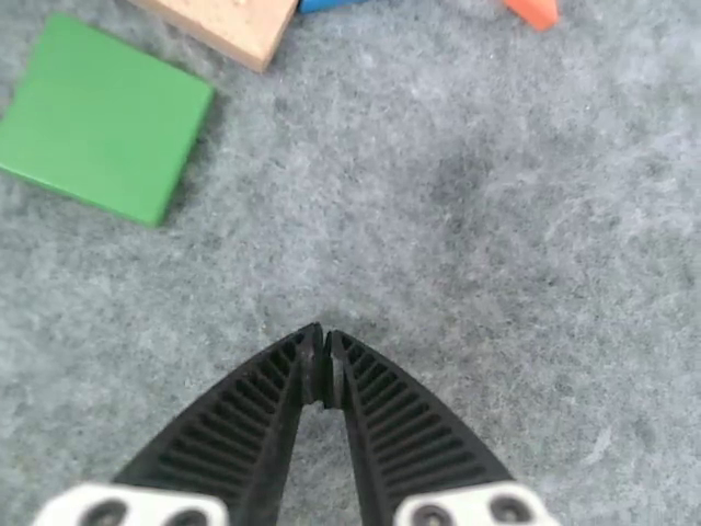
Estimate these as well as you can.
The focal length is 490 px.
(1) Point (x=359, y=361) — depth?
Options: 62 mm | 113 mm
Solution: 113 mm
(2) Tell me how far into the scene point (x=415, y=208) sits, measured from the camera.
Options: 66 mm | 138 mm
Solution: 138 mm
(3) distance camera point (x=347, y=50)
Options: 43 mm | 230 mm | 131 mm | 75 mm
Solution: 131 mm
